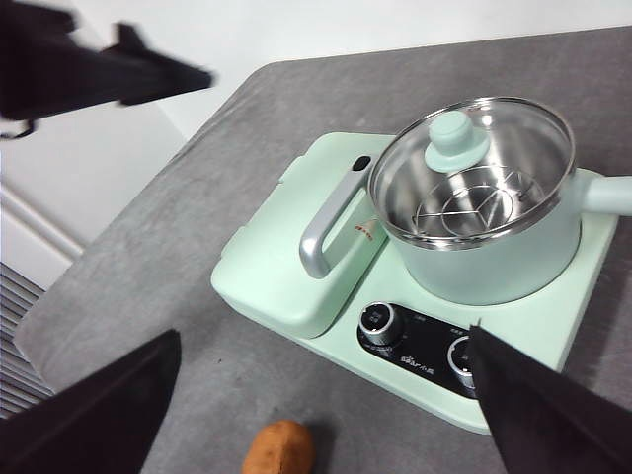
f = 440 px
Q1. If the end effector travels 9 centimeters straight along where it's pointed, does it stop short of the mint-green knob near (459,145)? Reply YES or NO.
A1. YES

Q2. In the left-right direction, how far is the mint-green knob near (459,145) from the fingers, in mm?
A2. Right: 98 millimeters

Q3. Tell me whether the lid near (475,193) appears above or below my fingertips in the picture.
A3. Above

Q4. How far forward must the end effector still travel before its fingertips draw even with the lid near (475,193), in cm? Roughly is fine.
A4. 28 centimeters

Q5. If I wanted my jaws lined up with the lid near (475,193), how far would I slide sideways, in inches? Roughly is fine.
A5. Right: 5 inches

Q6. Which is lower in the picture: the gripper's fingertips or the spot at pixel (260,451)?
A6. The spot at pixel (260,451)

